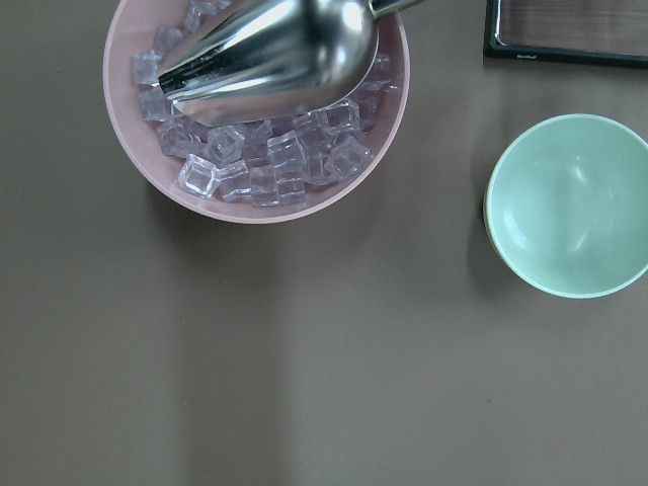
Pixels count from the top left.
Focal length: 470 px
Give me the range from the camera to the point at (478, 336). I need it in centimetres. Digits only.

39.2

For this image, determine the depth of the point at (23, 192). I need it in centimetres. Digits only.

39.7

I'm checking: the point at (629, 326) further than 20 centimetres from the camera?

yes

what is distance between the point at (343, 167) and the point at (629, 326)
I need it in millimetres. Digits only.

277

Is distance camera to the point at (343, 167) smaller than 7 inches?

no

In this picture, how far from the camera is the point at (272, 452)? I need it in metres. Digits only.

0.392

